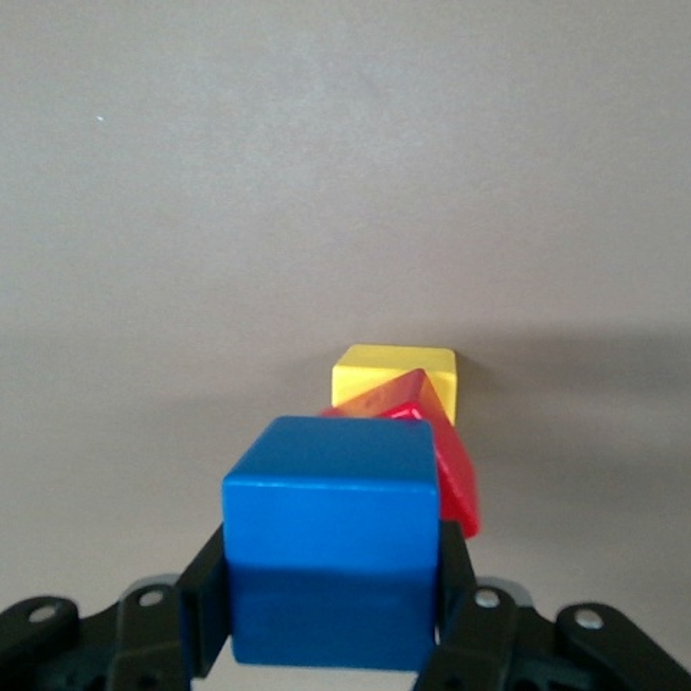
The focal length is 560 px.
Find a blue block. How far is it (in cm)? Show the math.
Position in the image: (331, 540)
Edges: (223, 544), (438, 544)
Apparent size = 438 - 223 = 215 px
Physical size ≈ 5.1 cm
Depth = focal length * physical size / apparent size = 560 * 5.1 / 215 = 13.3 cm
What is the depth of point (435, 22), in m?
0.236
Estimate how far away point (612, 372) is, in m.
0.258
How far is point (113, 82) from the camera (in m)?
0.254
